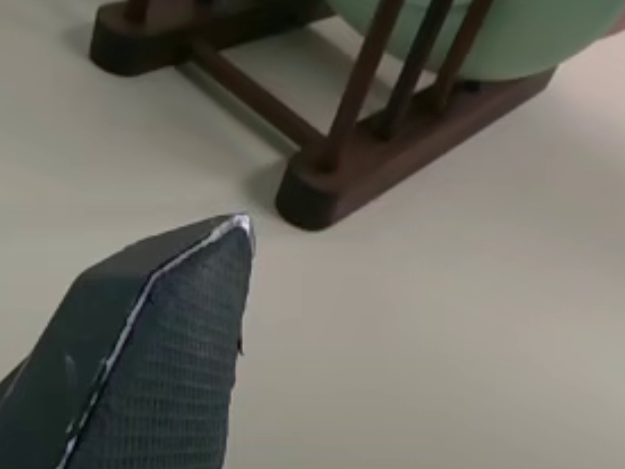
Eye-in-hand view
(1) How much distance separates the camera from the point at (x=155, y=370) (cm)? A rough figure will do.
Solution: Approximately 8 cm
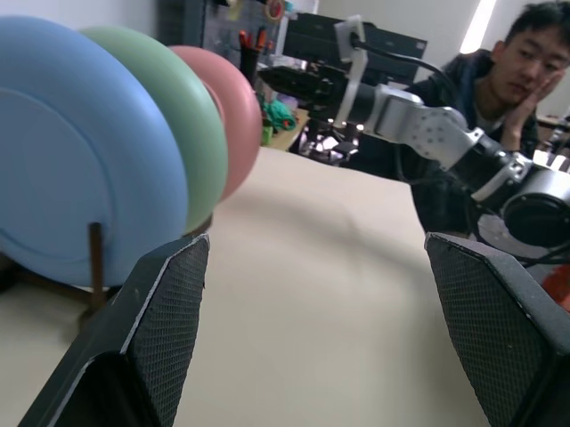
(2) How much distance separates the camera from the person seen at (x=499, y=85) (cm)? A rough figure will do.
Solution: Approximately 89 cm
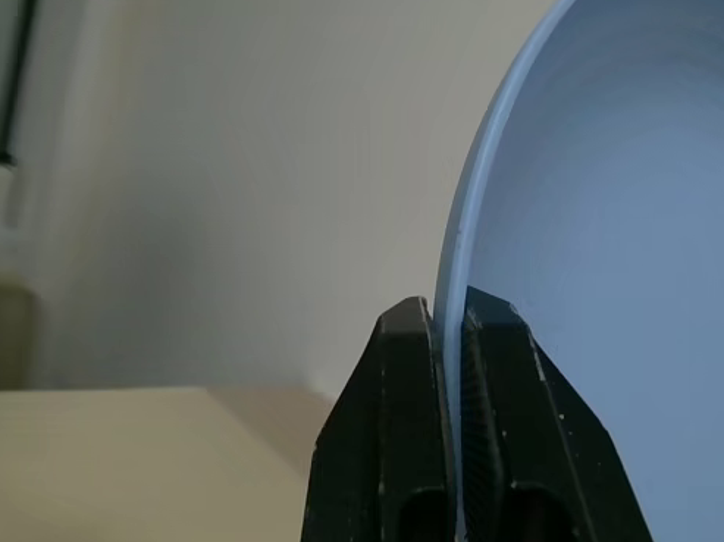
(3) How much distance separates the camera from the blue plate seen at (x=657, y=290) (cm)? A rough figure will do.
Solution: Approximately 13 cm
